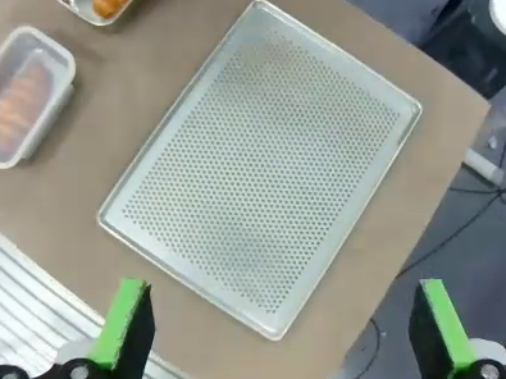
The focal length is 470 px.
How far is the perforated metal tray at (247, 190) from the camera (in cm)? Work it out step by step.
True size ≈ 40.8 cm
Edge pixels: (184, 282), (340, 49)
Size in the image = sqrt((340 - 184)^2 + (282 - 49)^2) = 280 px
Distance from the camera = focal length * true size / size in the image = 470 * 40.8 / 280 = 68.5 cm
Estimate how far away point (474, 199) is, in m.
1.612
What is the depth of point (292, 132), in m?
0.665
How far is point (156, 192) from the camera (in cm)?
63.3
